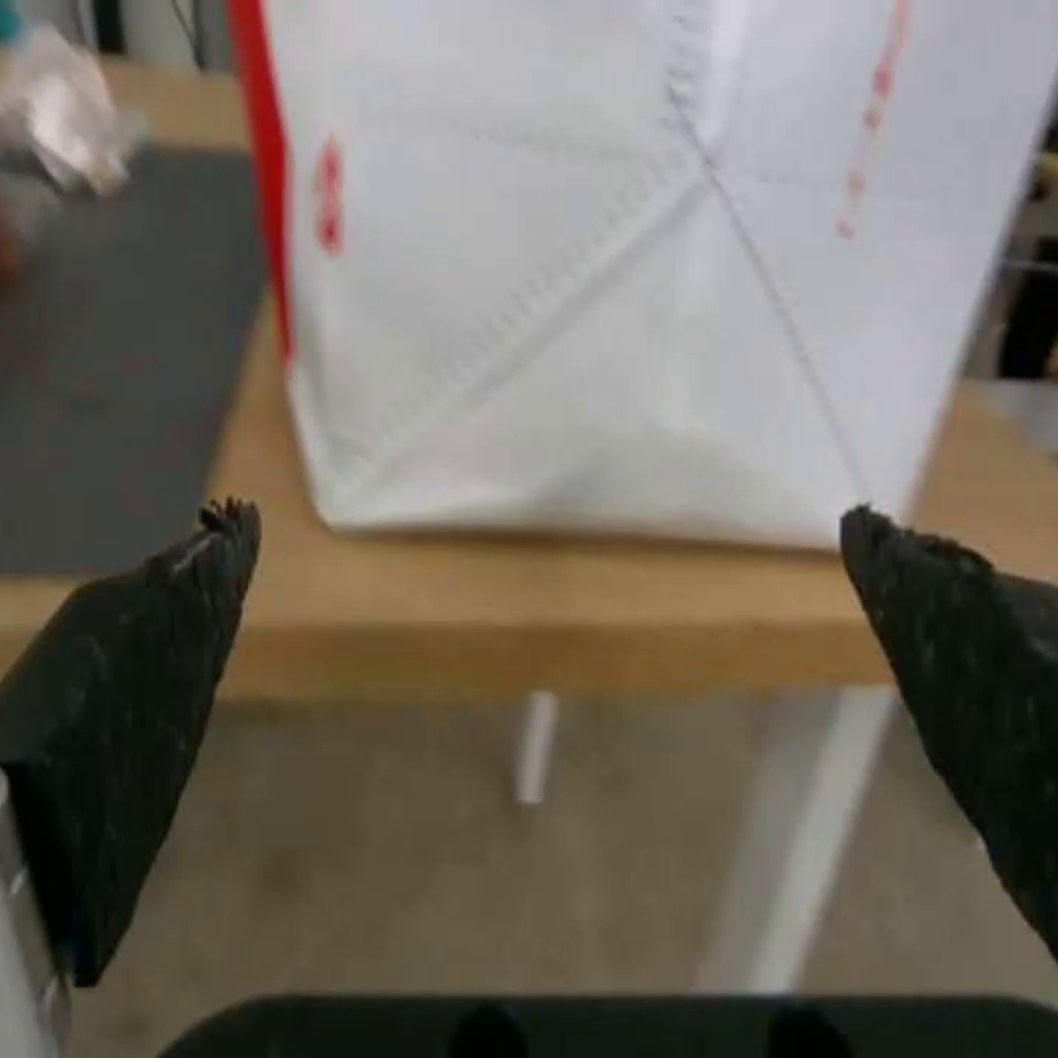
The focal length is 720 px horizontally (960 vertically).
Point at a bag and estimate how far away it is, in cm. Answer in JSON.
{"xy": [635, 266], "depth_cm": 20.5}
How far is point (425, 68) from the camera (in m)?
0.192
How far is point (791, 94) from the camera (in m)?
0.191
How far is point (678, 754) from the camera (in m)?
1.306
